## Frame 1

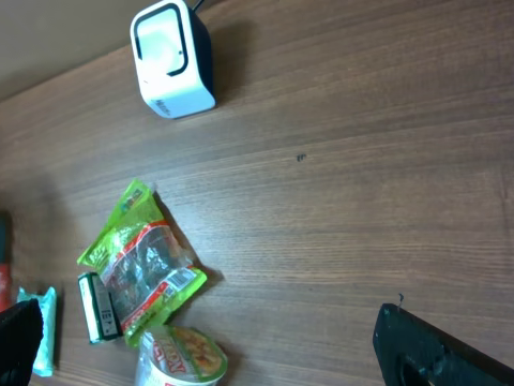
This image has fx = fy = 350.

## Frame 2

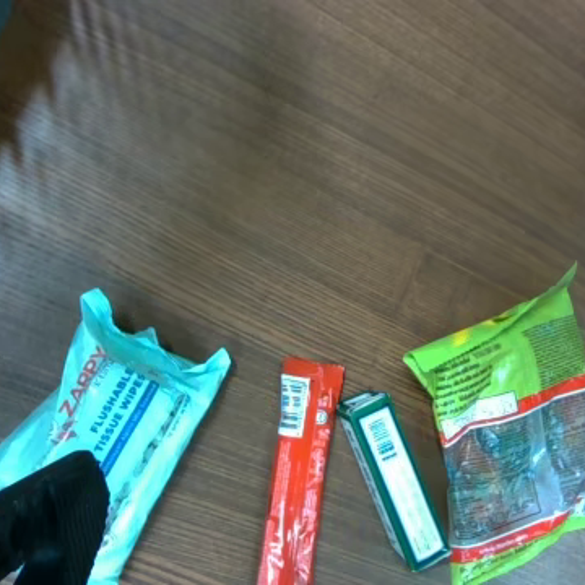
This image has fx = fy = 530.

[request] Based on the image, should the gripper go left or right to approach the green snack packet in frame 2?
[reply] right
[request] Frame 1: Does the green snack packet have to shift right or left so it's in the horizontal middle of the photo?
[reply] right
